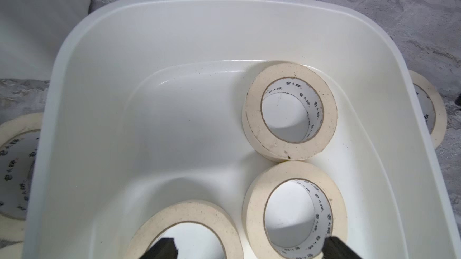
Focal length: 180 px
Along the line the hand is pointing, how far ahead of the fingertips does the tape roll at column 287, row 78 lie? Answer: about 7.0 in
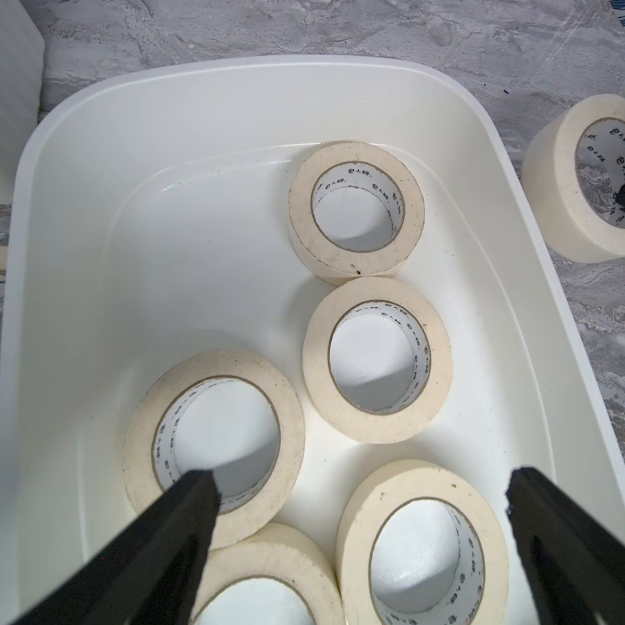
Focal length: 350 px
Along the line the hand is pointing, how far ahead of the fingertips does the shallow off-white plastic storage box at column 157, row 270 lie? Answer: about 8.0 in
